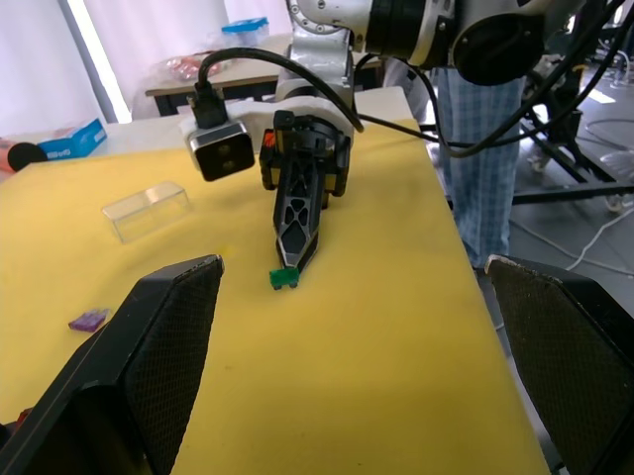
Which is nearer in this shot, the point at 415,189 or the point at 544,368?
the point at 544,368

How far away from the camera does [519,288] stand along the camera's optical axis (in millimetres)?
89

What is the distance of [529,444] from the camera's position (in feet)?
0.475

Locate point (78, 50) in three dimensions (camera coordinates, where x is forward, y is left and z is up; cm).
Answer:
(108.5, 66.4, 51.2)

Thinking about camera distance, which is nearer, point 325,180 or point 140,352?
point 140,352

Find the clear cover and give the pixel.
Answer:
(147,209)

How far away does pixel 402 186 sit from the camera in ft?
1.083

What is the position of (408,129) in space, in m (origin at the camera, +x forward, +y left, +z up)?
(0.423, -0.099, 0.114)

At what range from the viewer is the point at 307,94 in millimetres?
287

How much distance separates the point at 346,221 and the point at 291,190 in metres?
0.052

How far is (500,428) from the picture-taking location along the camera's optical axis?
5.97 inches

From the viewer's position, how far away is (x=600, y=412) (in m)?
0.063

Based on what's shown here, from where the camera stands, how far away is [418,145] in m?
0.402

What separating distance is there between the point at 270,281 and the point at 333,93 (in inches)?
5.49

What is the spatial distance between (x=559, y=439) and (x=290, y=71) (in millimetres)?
280

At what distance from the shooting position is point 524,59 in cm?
26.1

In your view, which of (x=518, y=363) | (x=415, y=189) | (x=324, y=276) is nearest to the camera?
(x=518, y=363)

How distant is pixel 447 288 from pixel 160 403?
0.189 meters
